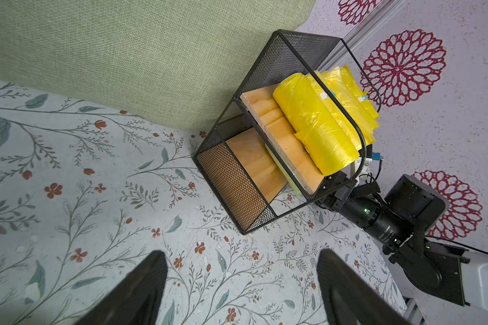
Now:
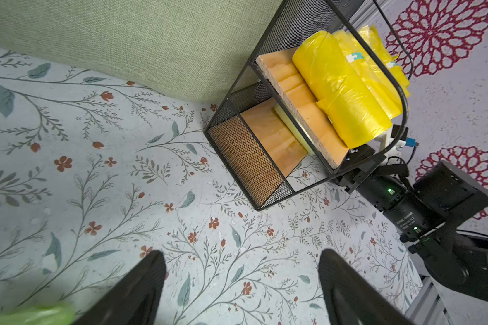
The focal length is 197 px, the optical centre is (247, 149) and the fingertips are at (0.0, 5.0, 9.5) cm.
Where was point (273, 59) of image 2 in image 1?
[255, 96]
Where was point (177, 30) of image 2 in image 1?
[169, 70]
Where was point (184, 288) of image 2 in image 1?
[168, 315]
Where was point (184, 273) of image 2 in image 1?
[168, 300]
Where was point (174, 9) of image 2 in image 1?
[167, 53]
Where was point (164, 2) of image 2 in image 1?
[159, 48]
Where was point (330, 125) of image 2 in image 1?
[306, 154]
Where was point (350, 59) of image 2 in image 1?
[323, 96]
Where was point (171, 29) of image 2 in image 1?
[164, 69]
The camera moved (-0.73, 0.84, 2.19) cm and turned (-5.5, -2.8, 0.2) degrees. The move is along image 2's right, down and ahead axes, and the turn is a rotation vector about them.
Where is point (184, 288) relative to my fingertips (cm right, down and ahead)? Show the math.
Match in image 1: (168, 315)
Lens distortion: small
Corrected for the turn = (168, 315) rotated by (5.5, 2.8, -0.2) degrees = (185, 283)
Disparity in y = 283 − 288 = -5 px, too small to triangulate
Depth by eye ≈ 23.6 cm
Right of the camera ≈ -7.5 cm
Down from the camera ≈ 15.7 cm
Offset = (right, down, depth) − fingertips = (-7.5, 15.7, 23.6) − (0.0, 5.0, 9.5) = (-7.5, 10.7, 14.1) cm
Would closing now pinch that exact spot? no
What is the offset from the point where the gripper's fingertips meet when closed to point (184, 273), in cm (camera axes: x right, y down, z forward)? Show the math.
Match in image 1: (168, 300)
Lens distortion: small
Corrected for the turn = (168, 300) rotated by (5.5, 2.8, -0.2) degrees = (184, 270)
Disparity in y = 270 − 273 = -3 px, too small to triangulate
Depth by eye ≈ 24.2 cm
Right of the camera ≈ -7.7 cm
Down from the camera ≈ 14.4 cm
Offset = (right, down, depth) − fingertips = (-7.7, 14.4, 24.2) − (0.0, 5.0, 9.5) = (-7.7, 9.4, 14.7) cm
Would closing now pinch that exact spot? no
